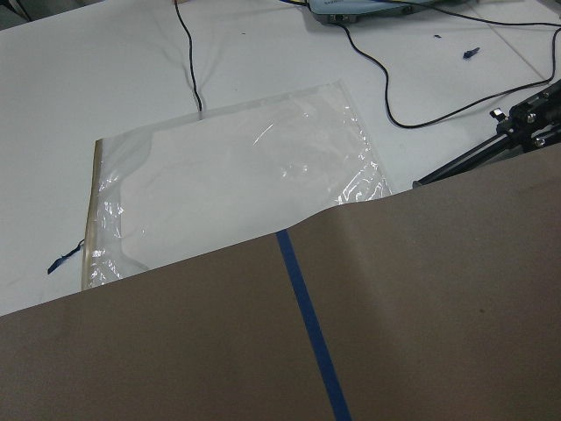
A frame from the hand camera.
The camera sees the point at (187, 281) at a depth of 0.34 meters.
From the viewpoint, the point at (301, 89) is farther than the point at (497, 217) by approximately 0.27 meters.
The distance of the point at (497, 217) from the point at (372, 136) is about 0.24 meters.
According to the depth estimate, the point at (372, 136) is 0.54 meters from the camera.
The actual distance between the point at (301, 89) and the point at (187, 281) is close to 0.37 meters.
